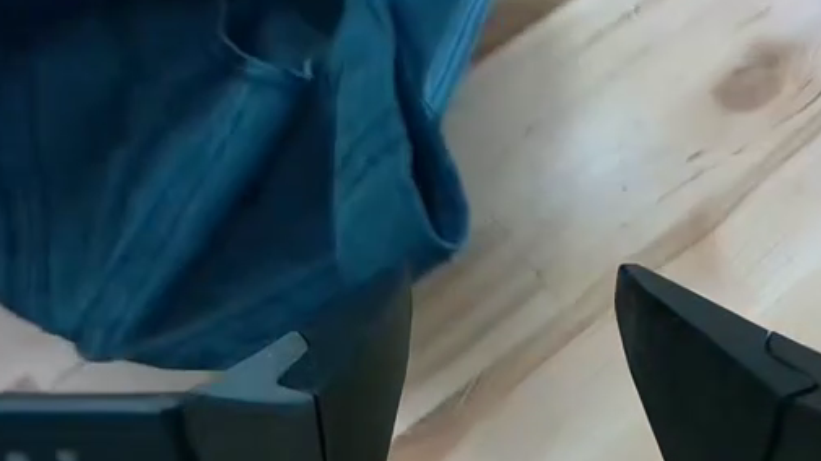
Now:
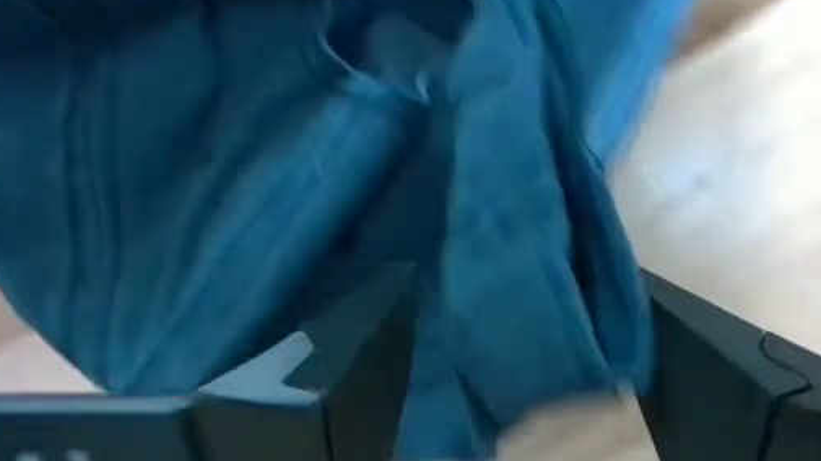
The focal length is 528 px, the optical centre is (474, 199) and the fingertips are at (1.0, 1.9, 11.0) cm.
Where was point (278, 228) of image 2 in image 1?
[196, 184]
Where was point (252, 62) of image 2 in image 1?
[159, 53]
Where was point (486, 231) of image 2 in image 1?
[359, 168]
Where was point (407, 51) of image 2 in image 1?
[292, 39]
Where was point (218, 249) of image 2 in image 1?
[145, 205]
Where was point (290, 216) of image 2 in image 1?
[205, 175]
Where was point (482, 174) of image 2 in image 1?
[354, 127]
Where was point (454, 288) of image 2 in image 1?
[339, 212]
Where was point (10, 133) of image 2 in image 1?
out of view
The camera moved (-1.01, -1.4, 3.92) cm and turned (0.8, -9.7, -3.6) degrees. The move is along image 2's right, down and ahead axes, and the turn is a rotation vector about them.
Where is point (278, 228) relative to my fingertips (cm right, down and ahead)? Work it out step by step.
Match in image 1: (196, 184)
Lens distortion: small
Corrected for the turn = (196, 184) rotated by (-0.8, 9.7, 3.6) degrees = (303, 179)
Shift in y = 179 - 228 = -49 px
Pixels from centre = 179 - 199 = -20 px
Depth = (focal length * move down - pixels from centre * move ahead) / shift = (528 * (-1.4) - (-20) * 3.92) / (-49) = (-739.2 - (-78.4)) / (-49) = -660.8 / (-49) = 13.5 cm
Right of the camera = (x - centre x) * depth / focal length = (278 - 474) * 13.5 / 528 = -5.0 cm
Down from the camera = (y - centre y) * depth / focal length = (228 - 199) * 13.5 / 528 = 0.7 cm
From the fingertips = (right, down, depth) - fingertips = (-5.0, 0.7, 13.5) - (1.0, 1.9, 11.0) = (-6.0, -1.2, 2.5) cm
Between the fingers? no
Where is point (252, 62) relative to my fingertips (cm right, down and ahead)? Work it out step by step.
Match in image 1: (159, 53)
Lens distortion: small, but the shift is too small to rely on once the turn is undone
Estimated depth: about 14.3 cm
Right of the camera = (x - centre x) * depth / focal length = (252 - 474) * 14.3 / 528 = -6.0 cm
Down from the camera = (y - centre y) * depth / focal length = (62 - 199) * 14.3 / 528 = -3.7 cm
From the fingertips = (right, down, depth) - fingertips = (-6.0, -3.7, 14.3) - (1.0, 1.9, 11.0) = (-7.0, -5.6, 3.3) cm
Between the fingers? no
